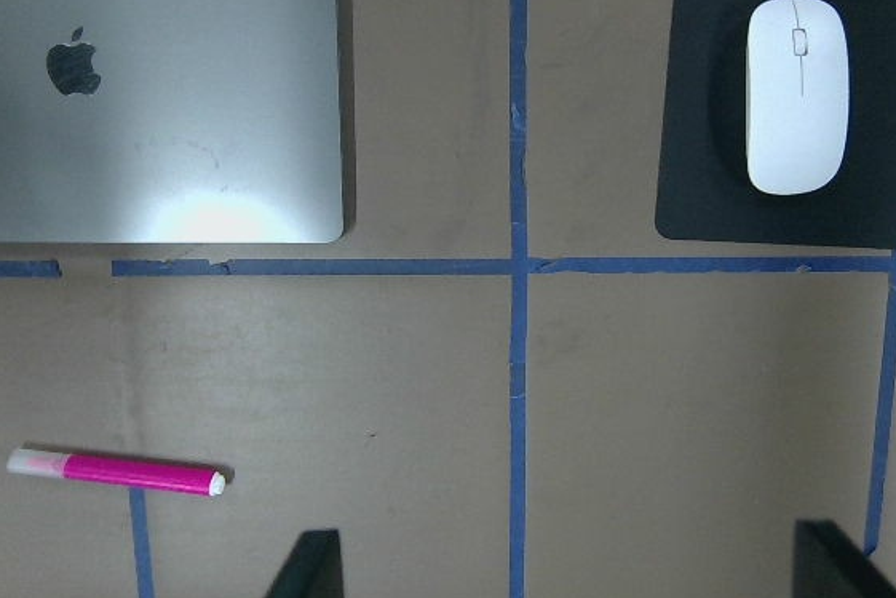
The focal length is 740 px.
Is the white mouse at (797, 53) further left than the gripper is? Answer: No.
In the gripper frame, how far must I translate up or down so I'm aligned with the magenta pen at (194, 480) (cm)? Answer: Down 10.1 cm.
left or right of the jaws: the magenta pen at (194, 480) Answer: Left.
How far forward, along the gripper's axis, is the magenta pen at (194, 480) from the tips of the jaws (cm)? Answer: 30.0 cm.
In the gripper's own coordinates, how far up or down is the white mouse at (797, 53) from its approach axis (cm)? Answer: Up 15.8 cm.
